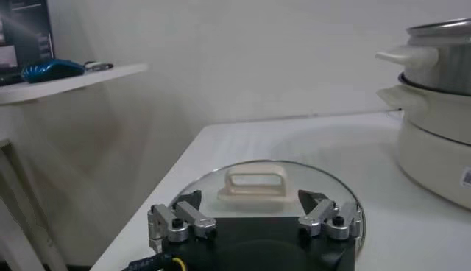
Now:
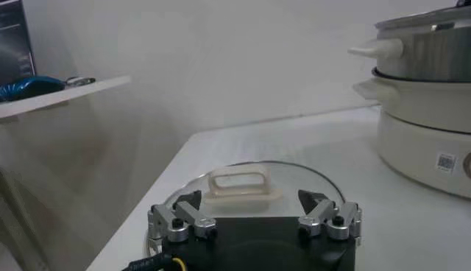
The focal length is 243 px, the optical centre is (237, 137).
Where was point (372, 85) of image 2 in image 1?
[398, 92]
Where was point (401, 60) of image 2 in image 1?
[434, 70]
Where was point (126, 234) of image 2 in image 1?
[140, 224]
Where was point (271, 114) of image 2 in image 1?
[286, 112]
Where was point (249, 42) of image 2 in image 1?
[269, 37]
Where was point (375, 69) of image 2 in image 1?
[402, 76]
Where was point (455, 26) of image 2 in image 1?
out of view
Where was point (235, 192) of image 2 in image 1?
[251, 191]
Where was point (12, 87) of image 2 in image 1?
[34, 69]
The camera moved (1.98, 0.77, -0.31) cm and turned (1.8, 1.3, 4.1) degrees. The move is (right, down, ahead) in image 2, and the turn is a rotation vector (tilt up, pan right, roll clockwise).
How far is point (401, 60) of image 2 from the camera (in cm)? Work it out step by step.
Match in image 1: (434, 70)
Lens distortion: small
Corrected for the turn = (434, 70) rotated by (-1.8, -1.3, -4.1) degrees = (419, 66)
Disparity in x = 419 - 401 = 18 px
Pixels from centre = 419 - 237 = 182 px
Depth = (focal length * move right - pixels from centre * move ahead) / disparity = (243 * 1.98 - 182 * (-0.31)) / 18 = (481.14 - (-56.42)) / 18 = 537.56 / 18 = 29.9 cm
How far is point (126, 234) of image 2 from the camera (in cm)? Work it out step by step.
Match in image 1: (140, 224)
Lens distortion: small
Corrected for the turn = (140, 224) rotated by (-1.8, -1.3, -4.1) degrees = (139, 241)
Disparity in x = 139 - 126 = 13 px
Pixels from centre = 139 - 237 = -98 px
Depth = (focal length * move right - pixels from centre * move ahead) / disparity = (243 * 1.98 - (-98) * (-0.31)) / 13 = (481.14 - 30.38) / 13 = 450.76 / 13 = 34.7 cm
